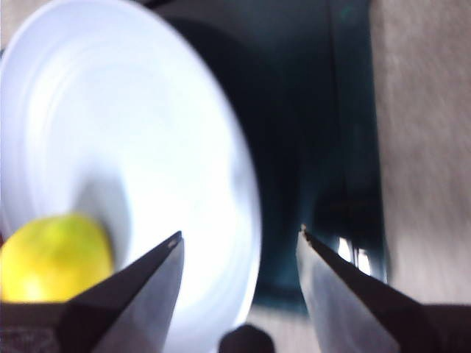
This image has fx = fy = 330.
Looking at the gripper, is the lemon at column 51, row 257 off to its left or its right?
left
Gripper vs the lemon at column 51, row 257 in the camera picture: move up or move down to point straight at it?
down
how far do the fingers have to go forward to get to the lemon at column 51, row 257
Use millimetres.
38
